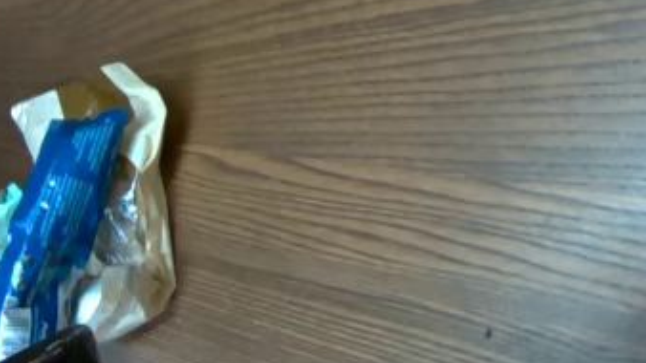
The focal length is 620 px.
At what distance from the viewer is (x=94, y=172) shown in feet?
1.352

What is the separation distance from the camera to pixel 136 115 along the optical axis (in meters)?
0.433

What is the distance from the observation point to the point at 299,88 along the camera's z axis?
0.399 meters

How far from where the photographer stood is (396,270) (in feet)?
1.154

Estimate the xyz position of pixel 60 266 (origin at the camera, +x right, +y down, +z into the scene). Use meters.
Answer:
(-0.160, 0.051, 0.410)

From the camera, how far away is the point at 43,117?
0.477m

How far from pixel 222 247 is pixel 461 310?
0.557ft

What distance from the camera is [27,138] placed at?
486 millimetres

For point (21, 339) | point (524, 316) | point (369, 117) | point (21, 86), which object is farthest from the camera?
point (21, 86)

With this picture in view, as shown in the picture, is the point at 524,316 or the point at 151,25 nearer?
the point at 524,316

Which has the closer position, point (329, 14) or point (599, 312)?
point (599, 312)

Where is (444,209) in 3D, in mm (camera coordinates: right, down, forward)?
(67, 15, 337)

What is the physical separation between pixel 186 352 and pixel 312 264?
0.117m

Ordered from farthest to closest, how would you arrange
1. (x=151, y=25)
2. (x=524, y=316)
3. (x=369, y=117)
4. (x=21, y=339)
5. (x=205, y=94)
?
(x=151, y=25) > (x=205, y=94) > (x=21, y=339) > (x=369, y=117) > (x=524, y=316)

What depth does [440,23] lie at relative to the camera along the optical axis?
0.346m

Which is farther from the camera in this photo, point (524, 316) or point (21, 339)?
point (21, 339)

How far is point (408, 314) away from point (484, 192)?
8.1 centimetres

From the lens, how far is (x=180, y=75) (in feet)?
1.504

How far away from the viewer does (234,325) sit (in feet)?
1.357

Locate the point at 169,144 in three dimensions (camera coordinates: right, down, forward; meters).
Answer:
(-0.108, -0.028, 0.460)

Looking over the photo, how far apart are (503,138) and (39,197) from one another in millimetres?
281

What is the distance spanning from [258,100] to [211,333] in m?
0.156

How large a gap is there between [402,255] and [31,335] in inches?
9.02
